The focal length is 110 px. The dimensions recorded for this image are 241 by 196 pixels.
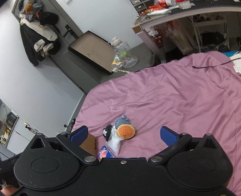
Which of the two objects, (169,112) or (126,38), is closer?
(169,112)

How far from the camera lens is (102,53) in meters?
0.880

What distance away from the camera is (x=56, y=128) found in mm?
1302

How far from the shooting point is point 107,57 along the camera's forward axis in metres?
0.907

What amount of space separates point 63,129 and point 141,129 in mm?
1396

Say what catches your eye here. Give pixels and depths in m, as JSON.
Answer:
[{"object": "burger plush", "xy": [126, 131], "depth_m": 0.346}]

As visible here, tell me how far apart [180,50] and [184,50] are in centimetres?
3.2

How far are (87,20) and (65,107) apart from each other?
1187 mm

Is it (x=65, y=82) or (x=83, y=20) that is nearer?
(x=83, y=20)

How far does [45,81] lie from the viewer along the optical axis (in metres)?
1.241

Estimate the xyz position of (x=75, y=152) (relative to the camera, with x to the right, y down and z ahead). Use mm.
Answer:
(-30, 34, 60)

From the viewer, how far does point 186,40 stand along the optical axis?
0.604 meters

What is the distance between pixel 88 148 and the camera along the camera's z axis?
368 mm

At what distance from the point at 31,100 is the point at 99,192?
153.1 cm

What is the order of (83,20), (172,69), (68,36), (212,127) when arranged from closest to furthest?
1. (212,127)
2. (172,69)
3. (83,20)
4. (68,36)

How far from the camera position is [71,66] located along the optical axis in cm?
136.6

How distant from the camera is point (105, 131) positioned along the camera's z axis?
0.415 m

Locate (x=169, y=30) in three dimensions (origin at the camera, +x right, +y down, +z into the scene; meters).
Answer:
(0.323, -0.474, 0.626)
